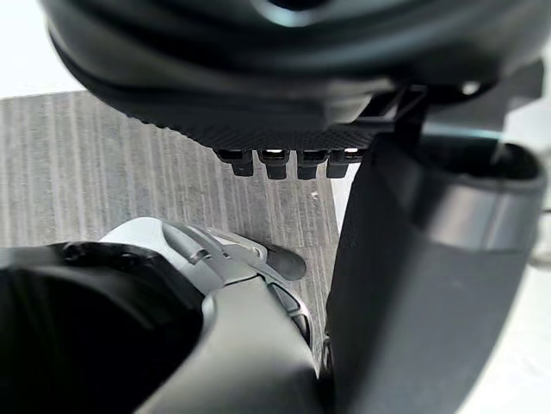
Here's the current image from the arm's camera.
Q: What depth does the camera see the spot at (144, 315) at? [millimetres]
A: Around 77 millimetres.
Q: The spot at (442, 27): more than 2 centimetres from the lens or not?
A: Yes
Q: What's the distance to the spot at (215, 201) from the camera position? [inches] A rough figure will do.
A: Looks like 24 inches.
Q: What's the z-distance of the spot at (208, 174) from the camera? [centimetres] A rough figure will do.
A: Depth: 62 centimetres.
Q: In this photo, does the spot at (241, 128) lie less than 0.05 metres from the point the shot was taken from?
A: No
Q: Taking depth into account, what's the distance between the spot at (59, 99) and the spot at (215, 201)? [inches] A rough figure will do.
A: About 17 inches, straight-line.
